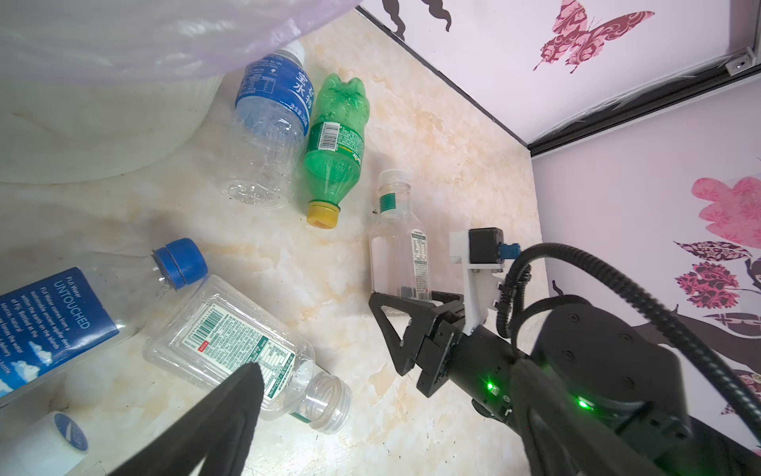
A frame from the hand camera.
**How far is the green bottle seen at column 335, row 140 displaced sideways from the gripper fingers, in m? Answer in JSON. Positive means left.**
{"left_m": 0.045}

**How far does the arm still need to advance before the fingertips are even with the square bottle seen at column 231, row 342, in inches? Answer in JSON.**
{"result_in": 2.6}

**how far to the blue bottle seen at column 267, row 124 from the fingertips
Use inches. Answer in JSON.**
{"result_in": 8.3}

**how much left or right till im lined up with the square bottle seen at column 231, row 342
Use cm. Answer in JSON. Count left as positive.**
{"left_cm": 10.0}

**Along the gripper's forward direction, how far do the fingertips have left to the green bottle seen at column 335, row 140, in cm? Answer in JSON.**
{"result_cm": 20.7}

